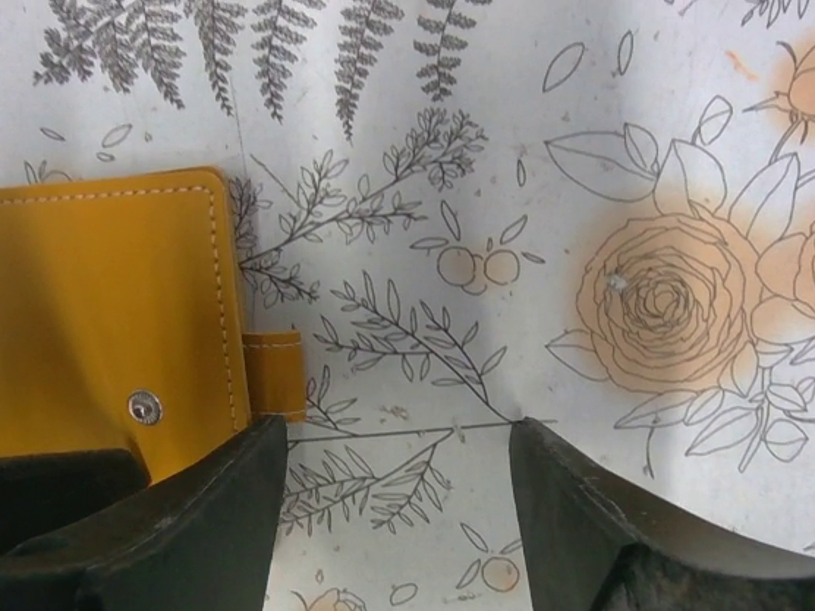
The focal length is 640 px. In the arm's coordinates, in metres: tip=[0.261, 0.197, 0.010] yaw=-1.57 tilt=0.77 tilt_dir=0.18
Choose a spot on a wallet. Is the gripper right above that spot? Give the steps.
Wallet: pixel (116, 362)
Where the gripper would land: (402, 426)
Offset right in the picture ≈ -0.064 m
Offset up in the picture ≈ 0.018 m
Picture right, in the arm's axes = (cos(yaw), sin(yaw)) = (cos(-1.57), sin(-1.57)) = (0.001, -1.000)
Picture up, in the arm's axes = (-sin(yaw), cos(yaw)) = (1.000, 0.001)
Move = offset right × picture right + offset up × picture up = -0.064 × (0.001, -1.000) + 0.018 × (1.000, 0.001) = (0.018, 0.064) m
New position = tip + move = (0.261, 0.197) + (0.018, 0.064) = (0.279, 0.261) m
Length of the move = √(0.018² + 0.064²) = 0.066 m
Lined up (within 0.02 m)? 0.066 ≥ 0.02, so no
